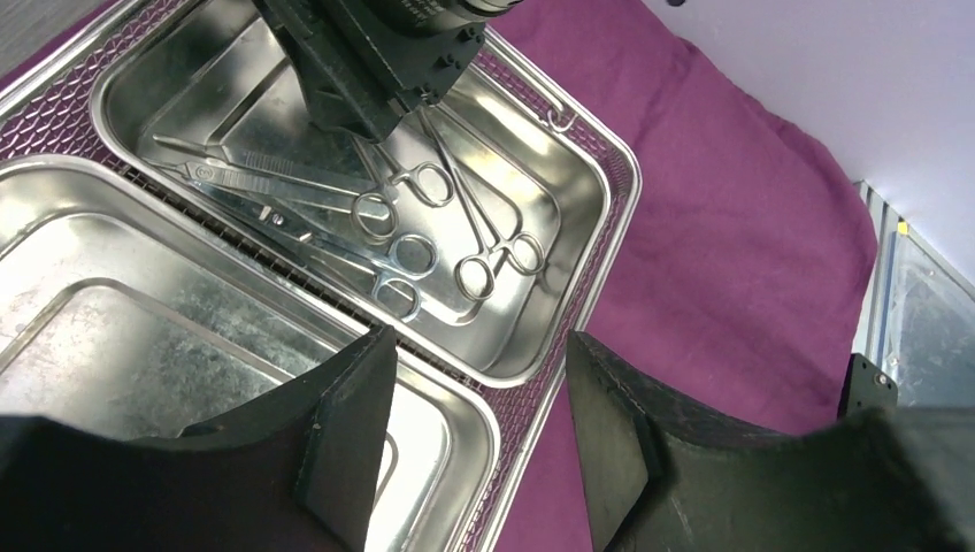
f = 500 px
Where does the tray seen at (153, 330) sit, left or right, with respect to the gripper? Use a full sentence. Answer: In the photo, the tray seen at (153, 330) is found to the left of the gripper.
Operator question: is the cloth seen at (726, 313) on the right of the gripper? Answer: Yes
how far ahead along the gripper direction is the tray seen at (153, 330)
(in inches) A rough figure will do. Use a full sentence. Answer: Along where the gripper points, the separation between its tips and the tray seen at (153, 330) is 2 in.
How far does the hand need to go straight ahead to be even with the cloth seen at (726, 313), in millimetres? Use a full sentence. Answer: In the gripper's forward direction, the gap from the tips to the cloth seen at (726, 313) measures 159 mm.
